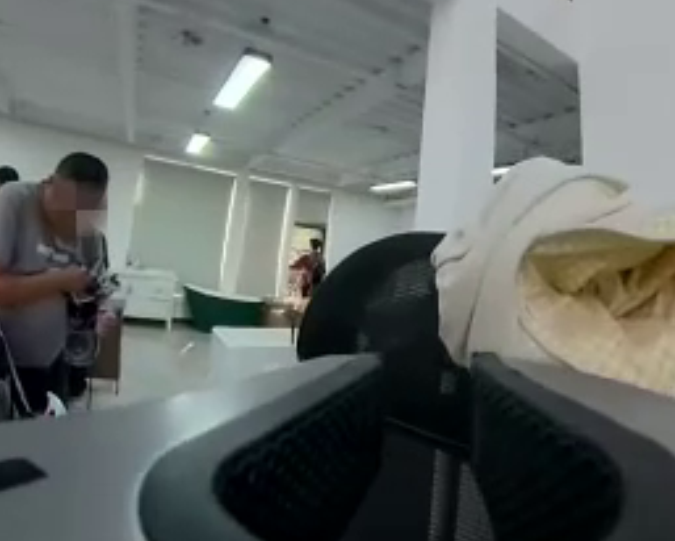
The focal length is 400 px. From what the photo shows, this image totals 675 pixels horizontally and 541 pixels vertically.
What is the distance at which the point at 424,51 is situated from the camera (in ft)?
7.737

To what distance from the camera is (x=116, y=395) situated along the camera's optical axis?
11.364 ft

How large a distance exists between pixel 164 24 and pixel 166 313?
14.685 ft

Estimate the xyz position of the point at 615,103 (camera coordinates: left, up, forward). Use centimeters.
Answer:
(-145.5, 81.7, 160.6)

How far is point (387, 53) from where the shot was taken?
8.290 feet

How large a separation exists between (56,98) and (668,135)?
6021mm

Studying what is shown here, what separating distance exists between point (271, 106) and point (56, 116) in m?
3.569

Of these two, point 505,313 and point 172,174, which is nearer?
point 505,313

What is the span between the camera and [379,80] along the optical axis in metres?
2.843

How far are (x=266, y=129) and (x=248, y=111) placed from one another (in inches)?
22.37

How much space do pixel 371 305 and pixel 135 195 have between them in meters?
6.337

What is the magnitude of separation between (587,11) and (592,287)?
253.6cm

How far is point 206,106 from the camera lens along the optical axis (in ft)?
13.419

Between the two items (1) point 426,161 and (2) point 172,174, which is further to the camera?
(2) point 172,174

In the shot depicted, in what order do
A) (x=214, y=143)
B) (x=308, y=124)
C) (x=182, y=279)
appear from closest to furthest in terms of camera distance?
(x=308, y=124) < (x=214, y=143) < (x=182, y=279)

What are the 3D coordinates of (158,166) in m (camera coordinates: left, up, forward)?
(2.778, 1.465, 5.838)

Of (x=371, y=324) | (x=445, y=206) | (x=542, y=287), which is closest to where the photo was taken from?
(x=542, y=287)

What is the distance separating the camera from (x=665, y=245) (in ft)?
0.469

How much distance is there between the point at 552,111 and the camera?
9.824ft

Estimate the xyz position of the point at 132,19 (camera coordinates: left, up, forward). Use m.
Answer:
(1.421, 1.526, 2.164)

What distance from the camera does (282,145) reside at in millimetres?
4935

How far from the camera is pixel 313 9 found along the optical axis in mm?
2103

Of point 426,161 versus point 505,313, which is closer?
point 505,313
